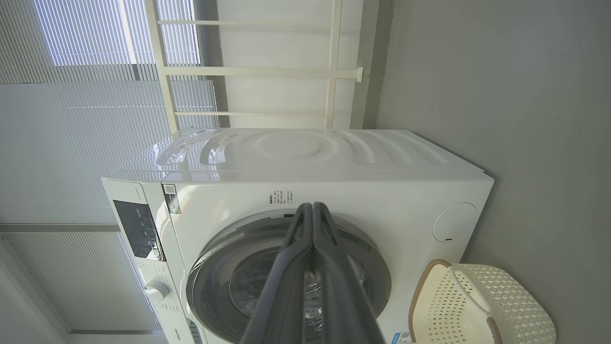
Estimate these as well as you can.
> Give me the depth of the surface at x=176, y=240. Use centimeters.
42.0 centimeters
